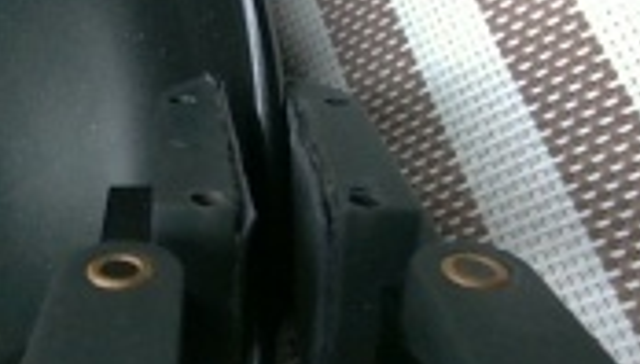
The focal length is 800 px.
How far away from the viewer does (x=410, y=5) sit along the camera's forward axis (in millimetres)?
122

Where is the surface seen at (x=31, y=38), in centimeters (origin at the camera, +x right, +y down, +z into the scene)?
(-6.1, -3.0, 16.1)

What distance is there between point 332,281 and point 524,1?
56 mm

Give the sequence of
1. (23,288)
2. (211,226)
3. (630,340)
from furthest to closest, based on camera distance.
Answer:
(23,288)
(630,340)
(211,226)

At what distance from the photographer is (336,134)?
0.287 feet

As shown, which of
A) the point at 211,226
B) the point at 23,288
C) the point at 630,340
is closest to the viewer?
the point at 211,226

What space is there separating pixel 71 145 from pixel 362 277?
3.47 inches

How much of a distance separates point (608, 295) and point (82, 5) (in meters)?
0.107

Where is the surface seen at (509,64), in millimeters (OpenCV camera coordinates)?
(25, -16, 113)

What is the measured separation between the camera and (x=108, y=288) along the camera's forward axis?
0.217ft

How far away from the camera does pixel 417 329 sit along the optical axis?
0.235ft

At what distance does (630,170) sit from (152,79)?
0.235ft

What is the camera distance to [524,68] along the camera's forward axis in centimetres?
11.2

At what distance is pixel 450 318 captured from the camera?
6.7cm

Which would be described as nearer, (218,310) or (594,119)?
(218,310)

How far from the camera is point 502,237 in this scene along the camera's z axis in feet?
0.362

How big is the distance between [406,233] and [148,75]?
70mm

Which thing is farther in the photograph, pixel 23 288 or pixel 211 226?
pixel 23 288

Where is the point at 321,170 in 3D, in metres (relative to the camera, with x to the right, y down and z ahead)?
(0.000, -0.001, 0.082)

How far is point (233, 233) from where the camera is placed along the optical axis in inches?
3.01

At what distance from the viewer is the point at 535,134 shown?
11.0 centimetres
